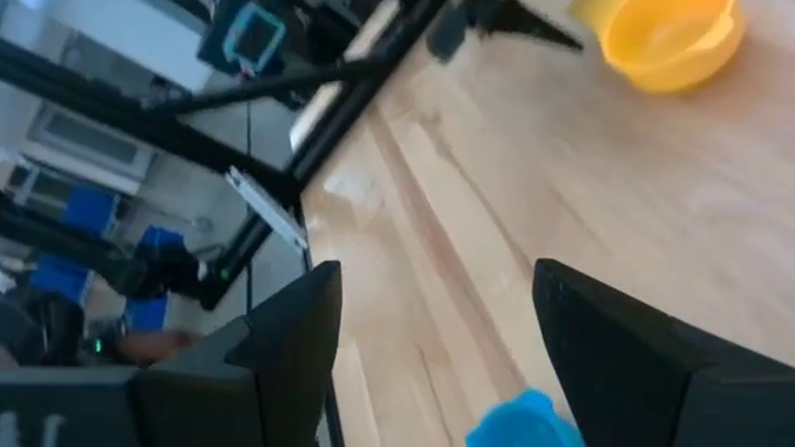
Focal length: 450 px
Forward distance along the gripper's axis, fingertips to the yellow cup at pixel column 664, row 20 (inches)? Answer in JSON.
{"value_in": 8.5}

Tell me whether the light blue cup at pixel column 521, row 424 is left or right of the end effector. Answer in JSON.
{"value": "right"}

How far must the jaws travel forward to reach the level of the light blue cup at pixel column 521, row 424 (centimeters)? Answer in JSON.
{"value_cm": 9.3}

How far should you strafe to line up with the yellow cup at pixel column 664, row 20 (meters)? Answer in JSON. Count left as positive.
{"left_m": -0.166}

